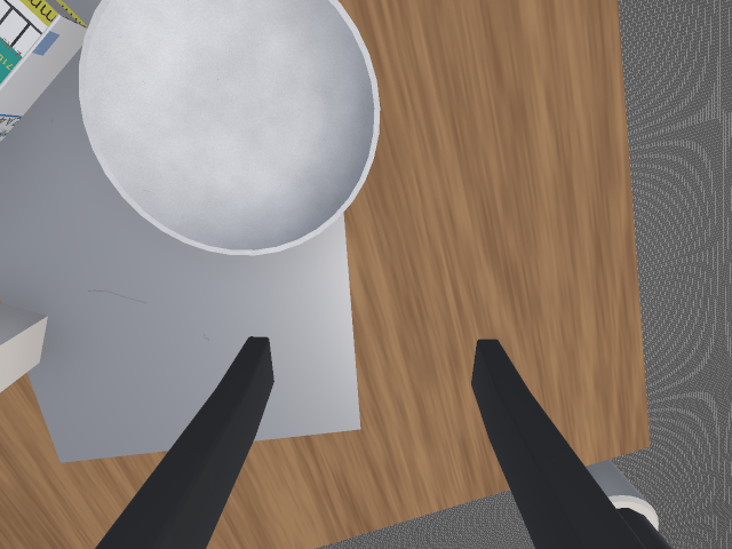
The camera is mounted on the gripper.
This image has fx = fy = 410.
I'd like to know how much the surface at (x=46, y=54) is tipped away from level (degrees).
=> Roughly 90°
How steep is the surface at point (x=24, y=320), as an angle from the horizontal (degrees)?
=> Roughly 90°
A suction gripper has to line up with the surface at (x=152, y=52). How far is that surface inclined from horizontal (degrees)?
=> Roughly 32°
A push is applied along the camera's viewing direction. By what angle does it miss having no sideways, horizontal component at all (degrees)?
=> Roughly 19°
